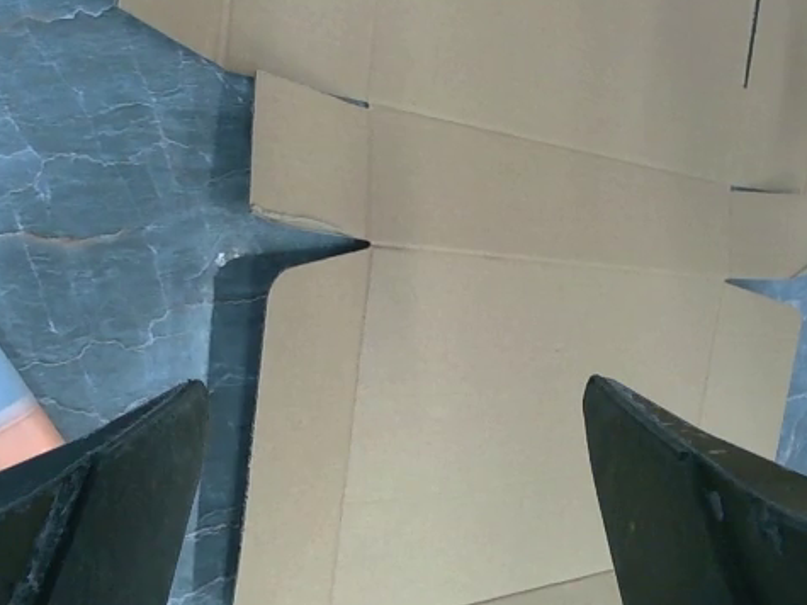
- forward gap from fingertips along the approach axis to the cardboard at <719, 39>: 289 millimeters
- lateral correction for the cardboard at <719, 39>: Right
